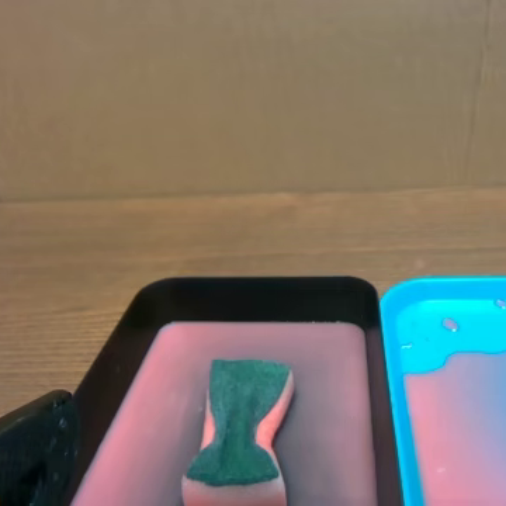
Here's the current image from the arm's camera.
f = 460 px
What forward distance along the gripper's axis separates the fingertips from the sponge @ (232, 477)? Roughly 3.5 in.
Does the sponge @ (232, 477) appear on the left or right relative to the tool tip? Left!
